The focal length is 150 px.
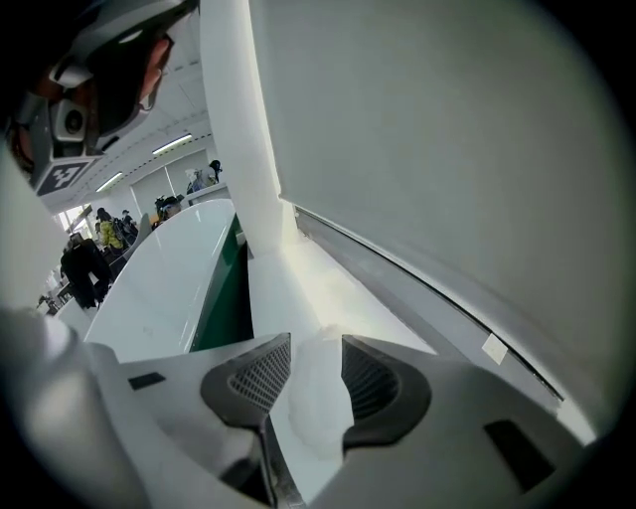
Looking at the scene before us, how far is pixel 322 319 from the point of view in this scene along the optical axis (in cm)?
28.6

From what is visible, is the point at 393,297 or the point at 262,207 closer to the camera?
the point at 393,297

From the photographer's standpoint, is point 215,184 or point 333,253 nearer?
point 333,253

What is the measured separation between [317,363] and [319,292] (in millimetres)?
159

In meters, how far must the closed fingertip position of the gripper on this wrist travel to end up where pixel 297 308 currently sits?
0.224

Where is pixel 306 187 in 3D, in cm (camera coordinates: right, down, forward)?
(-2.8, -16.6, 33.5)

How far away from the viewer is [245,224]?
496 millimetres

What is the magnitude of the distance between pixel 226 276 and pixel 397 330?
1.554ft

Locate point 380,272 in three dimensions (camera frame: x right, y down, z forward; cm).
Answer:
(13.2, 3.2, 30.8)

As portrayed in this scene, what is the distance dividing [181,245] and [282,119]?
81.0 cm

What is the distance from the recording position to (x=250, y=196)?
464 millimetres

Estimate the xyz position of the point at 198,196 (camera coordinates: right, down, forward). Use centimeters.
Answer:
(-102.2, -52.5, 103.4)

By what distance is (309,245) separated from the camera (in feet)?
1.820

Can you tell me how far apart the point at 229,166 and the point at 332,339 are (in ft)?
1.840

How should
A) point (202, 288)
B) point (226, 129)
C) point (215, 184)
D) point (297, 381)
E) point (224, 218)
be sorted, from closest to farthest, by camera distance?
point (297, 381), point (202, 288), point (226, 129), point (224, 218), point (215, 184)

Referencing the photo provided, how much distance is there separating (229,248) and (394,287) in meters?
0.515

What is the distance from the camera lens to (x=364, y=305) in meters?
0.294

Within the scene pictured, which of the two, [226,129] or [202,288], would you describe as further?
[226,129]

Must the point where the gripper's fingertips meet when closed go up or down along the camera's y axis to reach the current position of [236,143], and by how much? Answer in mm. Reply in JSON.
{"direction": "up", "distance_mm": 415}

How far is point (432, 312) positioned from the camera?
20.0 centimetres

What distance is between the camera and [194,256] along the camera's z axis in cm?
68.5

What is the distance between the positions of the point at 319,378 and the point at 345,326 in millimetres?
101

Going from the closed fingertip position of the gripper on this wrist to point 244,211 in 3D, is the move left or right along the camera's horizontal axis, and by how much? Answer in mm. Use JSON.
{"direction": "left", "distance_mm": 246}

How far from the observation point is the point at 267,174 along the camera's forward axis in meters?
0.452

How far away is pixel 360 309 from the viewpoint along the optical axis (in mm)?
288

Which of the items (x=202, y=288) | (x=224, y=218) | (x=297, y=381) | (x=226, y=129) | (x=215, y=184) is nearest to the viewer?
(x=297, y=381)

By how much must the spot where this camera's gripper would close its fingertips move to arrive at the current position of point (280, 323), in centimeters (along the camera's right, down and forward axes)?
(-7.0, 8.2, 18.5)
